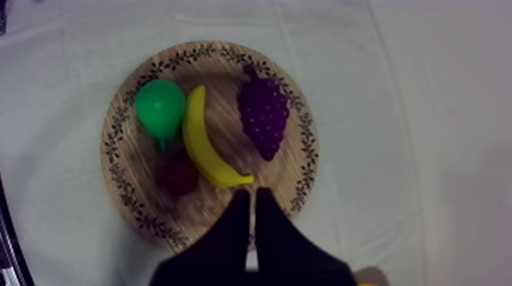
**Question:** Which side of the grapes at (264, 114), left or right in the camera view, faces away from the green pear?
**Answer:** right

**Question:** If the camera were pointing due south, would the green pear be east or west of the grapes at (264, 114)?
**Answer:** east

**Question:** Suppose you tipped the photo onto its side so its top edge faced right. Which of the green pear or the small red fruit at (178, 173) would sit nearer the right edge?
**Answer:** the green pear

